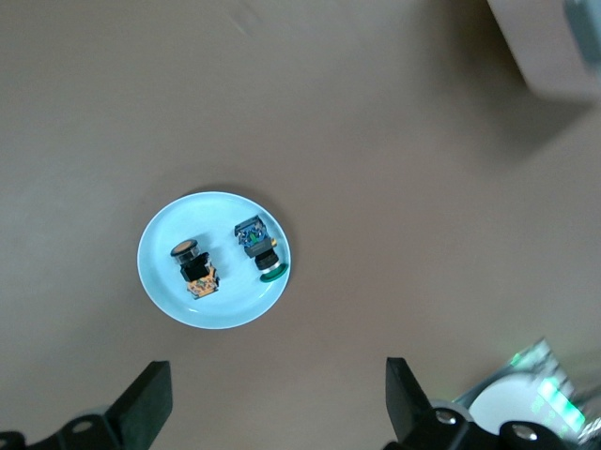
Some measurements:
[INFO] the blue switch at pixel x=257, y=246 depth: 0.435 m
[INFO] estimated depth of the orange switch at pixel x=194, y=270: 0.433 m
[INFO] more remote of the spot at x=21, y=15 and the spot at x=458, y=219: The spot at x=458, y=219
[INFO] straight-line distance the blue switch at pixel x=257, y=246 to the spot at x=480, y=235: 0.314 m
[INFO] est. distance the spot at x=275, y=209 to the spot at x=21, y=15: 0.323 m
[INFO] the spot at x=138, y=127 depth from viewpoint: 0.404 m
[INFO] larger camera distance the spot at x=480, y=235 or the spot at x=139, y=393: The spot at x=480, y=235
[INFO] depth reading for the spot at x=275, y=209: 0.458 m
